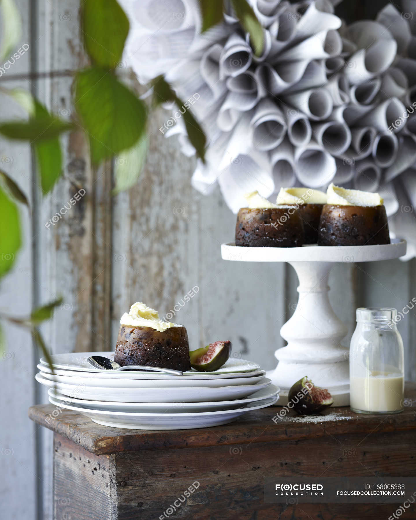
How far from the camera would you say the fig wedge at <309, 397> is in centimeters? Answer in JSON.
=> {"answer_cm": 98.9}
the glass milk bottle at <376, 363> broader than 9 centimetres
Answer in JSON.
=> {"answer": false}
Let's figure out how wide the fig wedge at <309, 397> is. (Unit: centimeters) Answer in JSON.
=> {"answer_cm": 3.5}
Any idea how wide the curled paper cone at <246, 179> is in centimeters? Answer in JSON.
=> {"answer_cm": 6.9}
